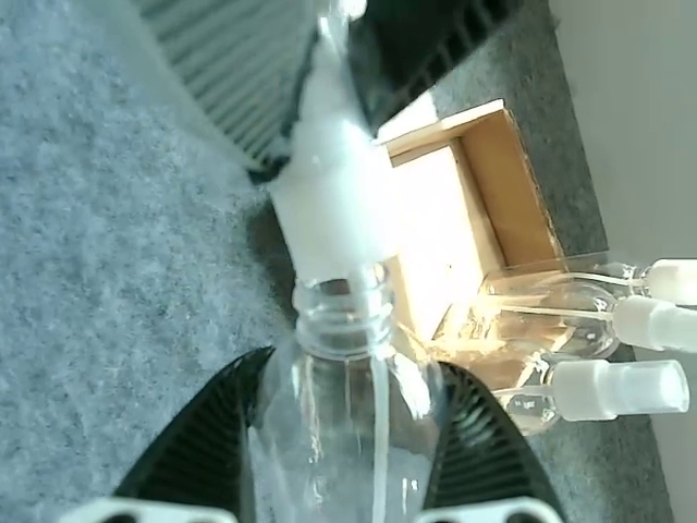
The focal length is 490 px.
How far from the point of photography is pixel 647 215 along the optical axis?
1.387 ft

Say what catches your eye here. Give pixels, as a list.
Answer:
- clear bottle (343, 437)

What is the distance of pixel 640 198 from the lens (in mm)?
425

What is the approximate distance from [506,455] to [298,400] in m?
0.044

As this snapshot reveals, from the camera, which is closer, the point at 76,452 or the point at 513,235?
the point at 76,452

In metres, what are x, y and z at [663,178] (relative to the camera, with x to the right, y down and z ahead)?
(0.251, -0.070, 0.409)

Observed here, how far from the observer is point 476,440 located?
9.4 centimetres

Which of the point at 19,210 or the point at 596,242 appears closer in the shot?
the point at 19,210

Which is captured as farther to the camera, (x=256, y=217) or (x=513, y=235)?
(x=513, y=235)

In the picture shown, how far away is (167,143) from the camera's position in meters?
0.205

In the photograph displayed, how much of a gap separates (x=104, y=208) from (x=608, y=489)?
409 millimetres

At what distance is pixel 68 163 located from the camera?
184 millimetres

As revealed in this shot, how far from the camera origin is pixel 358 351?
103mm

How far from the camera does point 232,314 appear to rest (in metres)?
0.216

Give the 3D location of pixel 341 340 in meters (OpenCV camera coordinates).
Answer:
(-0.004, 0.016, 0.102)

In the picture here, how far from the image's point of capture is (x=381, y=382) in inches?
4.10
